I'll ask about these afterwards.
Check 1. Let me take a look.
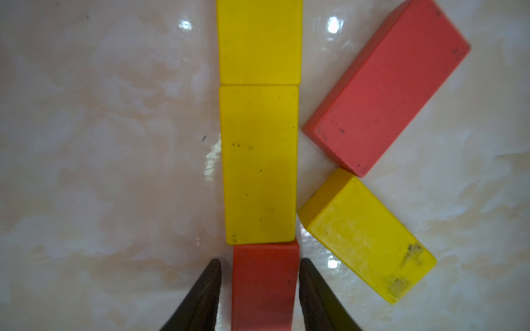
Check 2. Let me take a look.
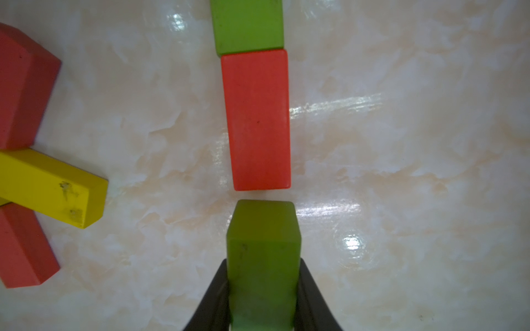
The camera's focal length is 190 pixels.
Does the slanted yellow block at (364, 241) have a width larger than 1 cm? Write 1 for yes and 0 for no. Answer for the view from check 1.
1
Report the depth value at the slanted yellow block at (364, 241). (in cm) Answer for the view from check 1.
8.4 cm
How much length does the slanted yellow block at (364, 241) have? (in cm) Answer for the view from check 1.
6.3 cm
